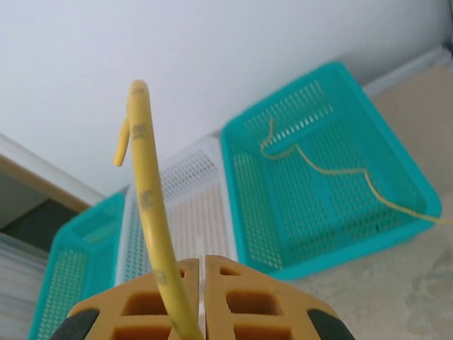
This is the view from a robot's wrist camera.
Input: Scanning sideways across the image, starting from which edge, right or left, would the teal basket @ (302, 221) turn up sooner?
Output: right
Input: To centre the teal basket @ (302, 221) by trimming the frame, which side should I trim, right or left?
Output: left
